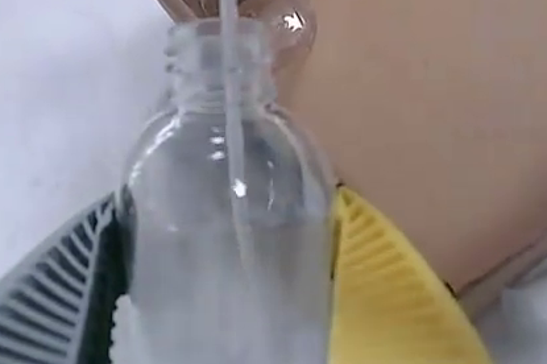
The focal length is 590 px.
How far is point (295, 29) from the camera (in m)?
0.237
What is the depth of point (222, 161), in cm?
13.8
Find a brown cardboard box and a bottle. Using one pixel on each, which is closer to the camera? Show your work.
Brown cardboard box: at (452, 90), depth ≈ 20.9 cm
Bottle: at (230, 289), depth ≈ 13.7 cm
Compare the depths: 13.7 < 20.9
Closer to the camera: bottle
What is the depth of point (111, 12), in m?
0.294
